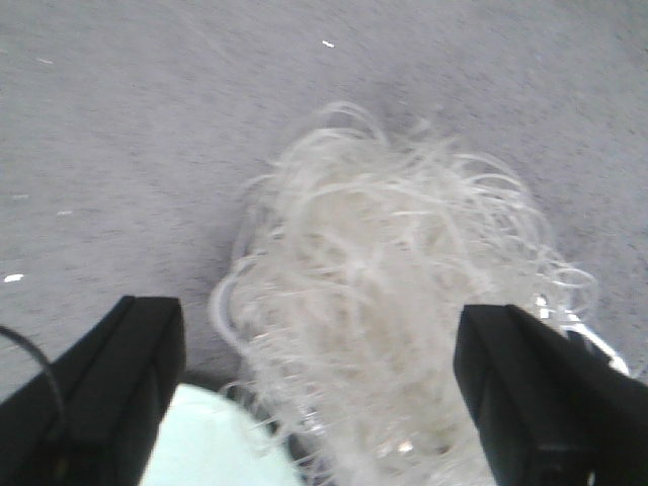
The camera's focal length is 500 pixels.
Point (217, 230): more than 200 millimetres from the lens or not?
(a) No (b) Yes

(b)

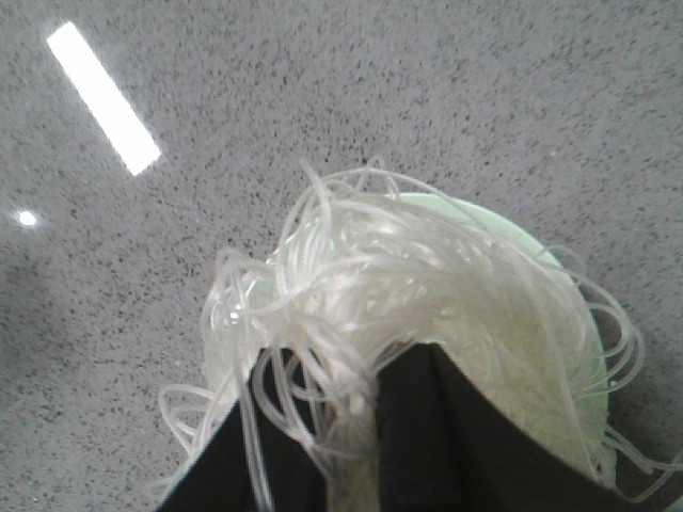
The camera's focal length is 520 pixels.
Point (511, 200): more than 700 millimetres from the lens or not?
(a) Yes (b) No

(b)

